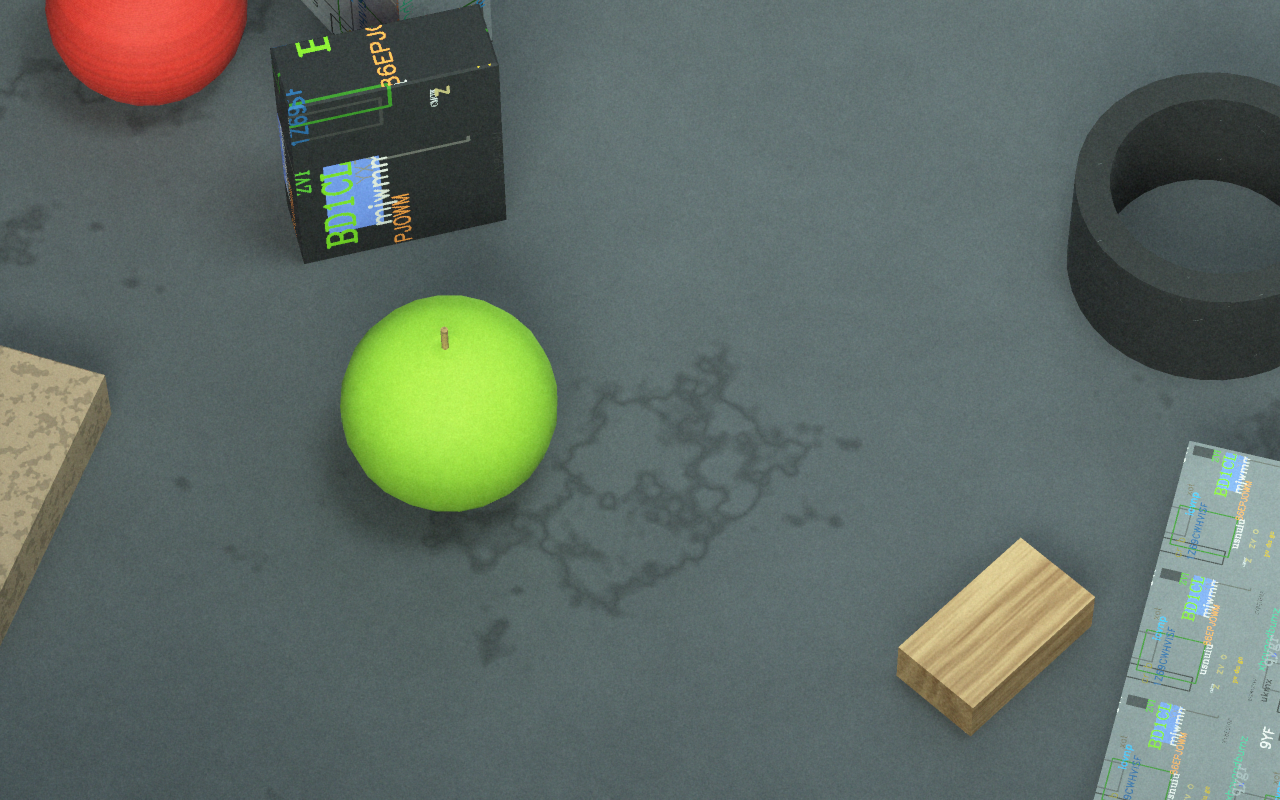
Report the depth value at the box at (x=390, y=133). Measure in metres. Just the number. 1.78
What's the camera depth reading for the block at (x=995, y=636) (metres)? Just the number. 1.72
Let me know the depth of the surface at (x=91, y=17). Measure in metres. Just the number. 1.82
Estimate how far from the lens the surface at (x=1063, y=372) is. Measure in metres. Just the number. 1.80
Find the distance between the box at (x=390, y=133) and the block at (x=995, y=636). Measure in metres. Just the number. 0.28
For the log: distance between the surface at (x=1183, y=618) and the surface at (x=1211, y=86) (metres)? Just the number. 0.21
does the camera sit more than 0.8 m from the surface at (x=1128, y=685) yep
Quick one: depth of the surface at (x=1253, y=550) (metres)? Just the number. 1.73
